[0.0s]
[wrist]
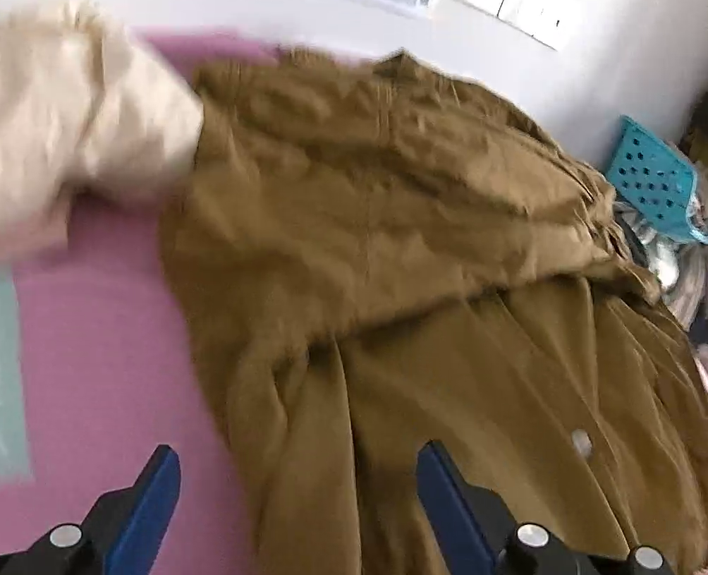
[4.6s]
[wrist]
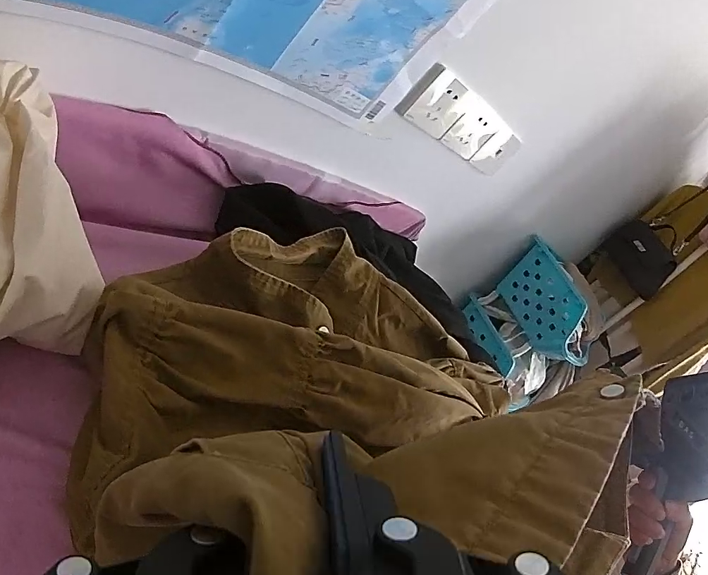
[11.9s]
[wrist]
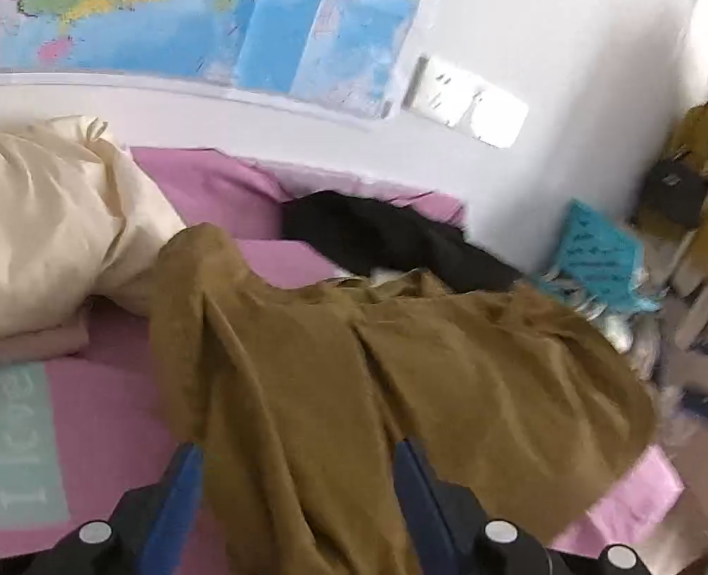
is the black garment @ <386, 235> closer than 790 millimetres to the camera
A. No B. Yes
B
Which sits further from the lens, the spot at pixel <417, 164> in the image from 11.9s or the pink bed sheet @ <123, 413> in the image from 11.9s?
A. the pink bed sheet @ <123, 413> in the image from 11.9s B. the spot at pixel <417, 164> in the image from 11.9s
B
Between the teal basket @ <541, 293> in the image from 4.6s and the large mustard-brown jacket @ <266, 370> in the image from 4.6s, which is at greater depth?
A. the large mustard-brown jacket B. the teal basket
B
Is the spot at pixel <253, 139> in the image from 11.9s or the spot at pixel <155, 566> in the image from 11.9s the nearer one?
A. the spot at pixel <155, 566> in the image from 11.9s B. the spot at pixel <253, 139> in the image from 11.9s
A
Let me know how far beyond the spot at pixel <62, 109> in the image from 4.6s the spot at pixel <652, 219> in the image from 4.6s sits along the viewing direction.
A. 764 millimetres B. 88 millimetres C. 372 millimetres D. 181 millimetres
A
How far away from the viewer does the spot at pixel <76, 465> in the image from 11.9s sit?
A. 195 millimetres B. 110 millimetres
A
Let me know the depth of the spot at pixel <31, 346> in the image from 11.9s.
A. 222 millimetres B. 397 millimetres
A
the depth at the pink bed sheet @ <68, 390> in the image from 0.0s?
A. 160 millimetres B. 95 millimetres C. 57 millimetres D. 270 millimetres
A
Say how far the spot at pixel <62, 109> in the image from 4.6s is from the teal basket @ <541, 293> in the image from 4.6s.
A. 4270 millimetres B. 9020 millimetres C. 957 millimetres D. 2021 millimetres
C
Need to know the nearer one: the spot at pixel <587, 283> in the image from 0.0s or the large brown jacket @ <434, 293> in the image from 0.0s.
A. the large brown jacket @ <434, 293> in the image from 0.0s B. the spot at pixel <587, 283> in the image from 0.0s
A
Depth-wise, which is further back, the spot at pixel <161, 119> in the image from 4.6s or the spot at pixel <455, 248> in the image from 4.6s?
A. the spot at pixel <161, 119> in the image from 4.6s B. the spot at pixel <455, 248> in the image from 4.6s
B
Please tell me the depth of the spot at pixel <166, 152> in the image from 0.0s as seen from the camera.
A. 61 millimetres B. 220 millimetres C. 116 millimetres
B
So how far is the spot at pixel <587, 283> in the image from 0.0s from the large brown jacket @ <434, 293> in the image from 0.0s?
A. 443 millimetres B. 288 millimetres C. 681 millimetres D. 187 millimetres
D
